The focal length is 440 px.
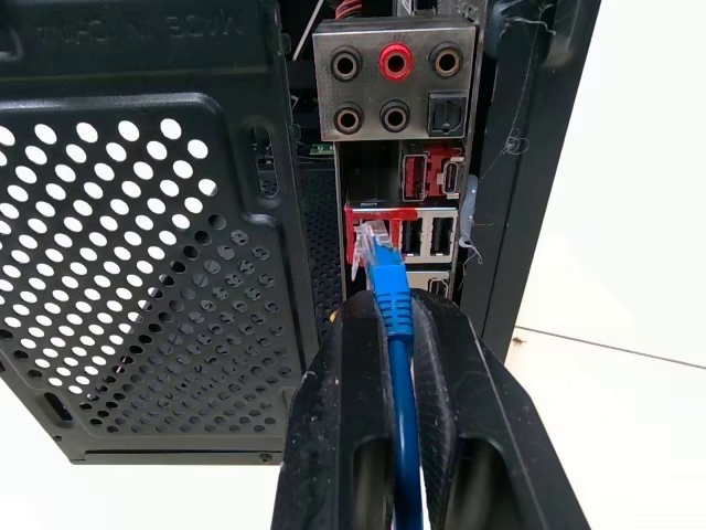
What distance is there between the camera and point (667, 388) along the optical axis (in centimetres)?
22.1

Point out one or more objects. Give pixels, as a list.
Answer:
- clear plug (371, 243)

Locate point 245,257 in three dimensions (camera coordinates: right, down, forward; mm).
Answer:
(-30, -2, 127)

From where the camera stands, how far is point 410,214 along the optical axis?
12.3 cm

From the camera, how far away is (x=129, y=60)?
9.5 centimetres

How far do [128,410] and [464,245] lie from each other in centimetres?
14.4

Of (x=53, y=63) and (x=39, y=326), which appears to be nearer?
(x=53, y=63)

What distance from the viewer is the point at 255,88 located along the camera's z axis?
3.92 inches

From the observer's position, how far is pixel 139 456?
0.630 feet

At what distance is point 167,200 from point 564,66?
0.337 ft

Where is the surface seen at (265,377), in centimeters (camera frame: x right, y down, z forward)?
(-3.0, 4.1, 16.0)

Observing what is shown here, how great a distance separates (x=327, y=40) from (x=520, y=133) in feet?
0.168

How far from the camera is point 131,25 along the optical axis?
9.0 centimetres

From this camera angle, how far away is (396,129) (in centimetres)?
10.7

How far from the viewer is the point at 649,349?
0.240 meters

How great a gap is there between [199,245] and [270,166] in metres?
0.033

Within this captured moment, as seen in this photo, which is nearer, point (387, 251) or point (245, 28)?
point (245, 28)

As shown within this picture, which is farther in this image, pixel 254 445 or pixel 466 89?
pixel 254 445
